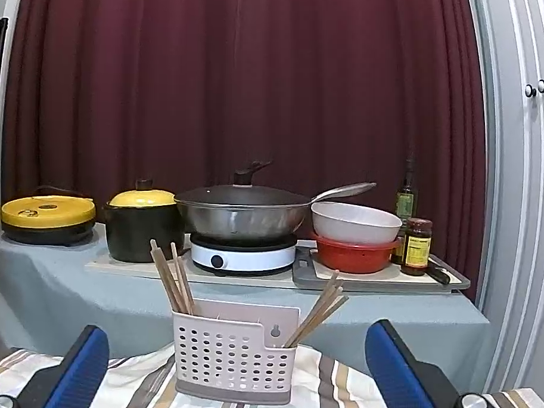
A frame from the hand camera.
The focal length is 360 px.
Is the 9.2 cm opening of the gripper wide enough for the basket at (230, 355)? No
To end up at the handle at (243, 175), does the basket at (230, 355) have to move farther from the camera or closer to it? Farther
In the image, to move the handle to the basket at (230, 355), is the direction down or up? Down
